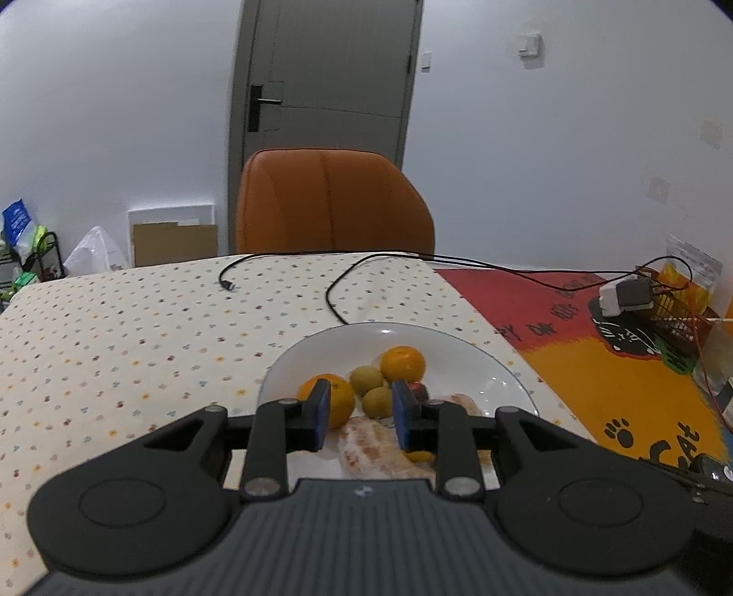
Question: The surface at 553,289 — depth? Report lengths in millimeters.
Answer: 538 mm

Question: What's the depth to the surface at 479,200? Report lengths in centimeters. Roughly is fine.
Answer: 116 cm

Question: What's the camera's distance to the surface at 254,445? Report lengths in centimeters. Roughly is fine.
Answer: 7 cm

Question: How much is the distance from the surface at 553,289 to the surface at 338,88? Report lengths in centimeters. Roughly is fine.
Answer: 139 cm

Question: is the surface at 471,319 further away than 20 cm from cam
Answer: yep

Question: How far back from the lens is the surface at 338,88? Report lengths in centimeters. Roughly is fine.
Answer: 138 cm

